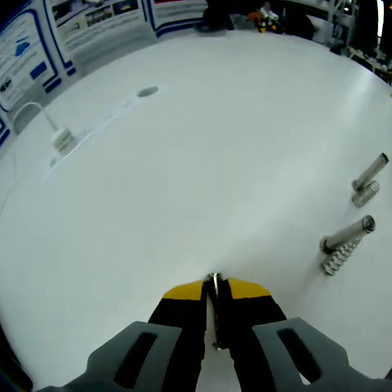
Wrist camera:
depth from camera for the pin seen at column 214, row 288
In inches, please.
4.1 in
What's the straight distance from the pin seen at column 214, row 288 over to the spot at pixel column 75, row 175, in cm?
21.7 cm
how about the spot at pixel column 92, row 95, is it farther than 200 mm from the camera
Yes
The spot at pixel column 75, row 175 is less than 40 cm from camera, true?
Yes
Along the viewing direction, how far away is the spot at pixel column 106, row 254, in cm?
13.8 cm
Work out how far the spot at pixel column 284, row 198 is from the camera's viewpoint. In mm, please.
142 mm
